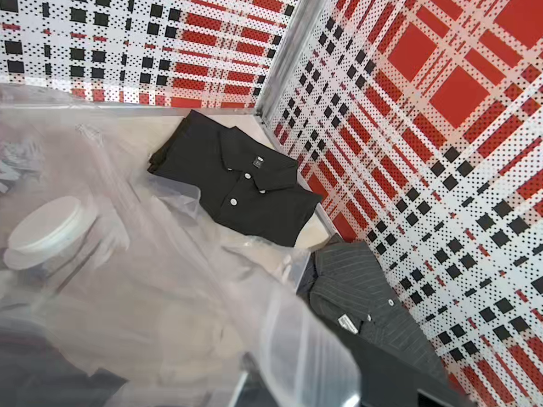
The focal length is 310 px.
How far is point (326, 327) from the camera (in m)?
0.128
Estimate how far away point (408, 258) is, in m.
0.609
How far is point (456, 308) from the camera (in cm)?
55.5
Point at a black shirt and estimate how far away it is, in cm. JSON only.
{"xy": [253, 198], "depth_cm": 57.2}
